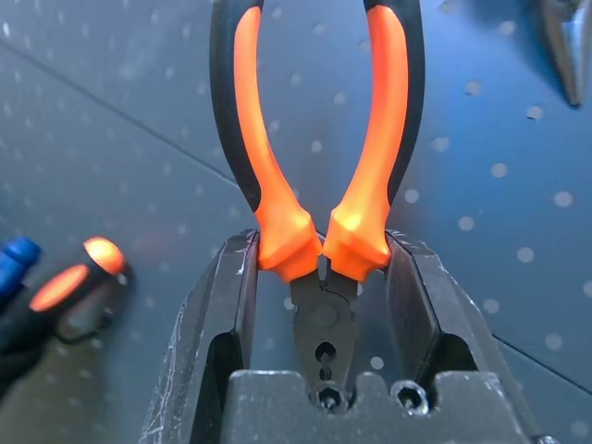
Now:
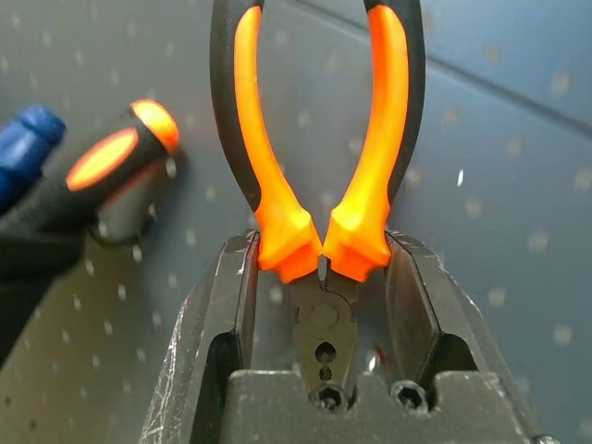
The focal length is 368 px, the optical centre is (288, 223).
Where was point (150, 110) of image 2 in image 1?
[99, 247]
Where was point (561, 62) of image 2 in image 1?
hidden
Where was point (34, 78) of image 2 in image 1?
[31, 197]
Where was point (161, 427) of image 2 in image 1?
on the gripper
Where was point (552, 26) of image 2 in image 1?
hidden
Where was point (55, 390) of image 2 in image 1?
out of view
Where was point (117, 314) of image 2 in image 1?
[81, 390]
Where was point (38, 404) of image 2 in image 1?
out of view
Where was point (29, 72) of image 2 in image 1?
[27, 193]
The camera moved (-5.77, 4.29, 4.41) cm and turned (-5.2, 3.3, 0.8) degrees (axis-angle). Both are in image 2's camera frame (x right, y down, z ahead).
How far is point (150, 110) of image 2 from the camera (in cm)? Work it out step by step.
In image 1: (99, 247)
Lens distortion: small
Without the rotation = (99, 247) rotated by (5.2, -3.3, -0.8) degrees = (72, 217)
Shift in y = 217 - 110 = 107 px
Pixels from centre = 217 - 223 = -6 px
Depth = (focal length * move down - pixels from centre * move ahead) / shift = (368 * 4.29 - (-6) * 4.41) / 107 = (1578.72 - (-26.46)) / 107 = 1605.18 / 107 = 15.0 cm
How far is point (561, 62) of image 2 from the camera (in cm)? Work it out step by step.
In image 1: hidden, so can't triangulate
Depth ≈ 12.4 cm
